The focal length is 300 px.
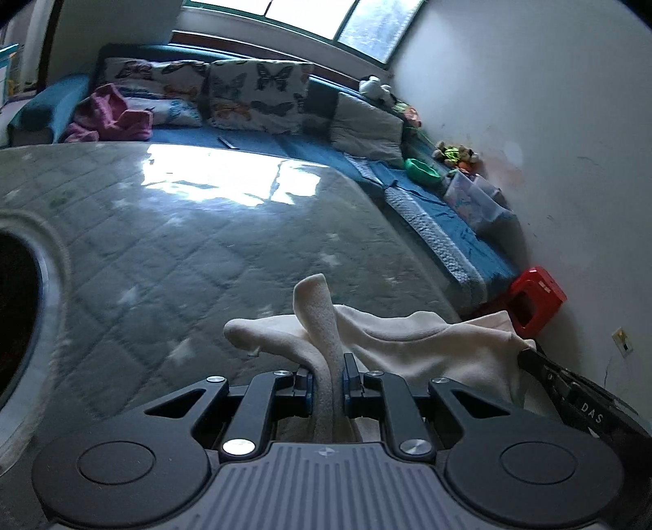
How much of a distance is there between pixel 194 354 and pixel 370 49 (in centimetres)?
311.1

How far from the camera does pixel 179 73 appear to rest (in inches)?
44.64

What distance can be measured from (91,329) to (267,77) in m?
1.70

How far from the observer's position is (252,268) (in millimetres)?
308

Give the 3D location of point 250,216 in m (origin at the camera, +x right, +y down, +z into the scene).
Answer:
(-0.097, -0.090, 0.370)

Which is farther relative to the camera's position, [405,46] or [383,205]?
[405,46]

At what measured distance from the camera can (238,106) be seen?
139.4 centimetres

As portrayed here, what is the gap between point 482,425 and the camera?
0.211 ft

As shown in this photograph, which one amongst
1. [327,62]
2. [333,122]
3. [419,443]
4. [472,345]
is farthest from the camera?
[327,62]

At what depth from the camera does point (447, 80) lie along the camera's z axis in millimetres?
1942

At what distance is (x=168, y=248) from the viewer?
27.7cm

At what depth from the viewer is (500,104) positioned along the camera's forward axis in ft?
5.33

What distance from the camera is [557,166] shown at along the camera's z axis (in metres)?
1.39

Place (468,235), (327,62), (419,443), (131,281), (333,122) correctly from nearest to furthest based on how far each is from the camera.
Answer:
(419,443)
(131,281)
(468,235)
(333,122)
(327,62)

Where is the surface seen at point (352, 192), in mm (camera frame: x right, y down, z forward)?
(47, -179, 552)

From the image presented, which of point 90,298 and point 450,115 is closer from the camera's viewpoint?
point 90,298

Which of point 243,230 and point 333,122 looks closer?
point 243,230

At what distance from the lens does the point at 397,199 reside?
159.8cm

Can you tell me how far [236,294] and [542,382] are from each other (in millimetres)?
291

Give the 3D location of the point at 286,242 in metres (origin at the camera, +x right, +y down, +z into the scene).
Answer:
(-0.050, -0.054, 0.362)

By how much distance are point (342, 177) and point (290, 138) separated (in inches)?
48.16

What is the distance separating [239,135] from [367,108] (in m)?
0.95

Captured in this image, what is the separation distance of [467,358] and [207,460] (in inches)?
7.30
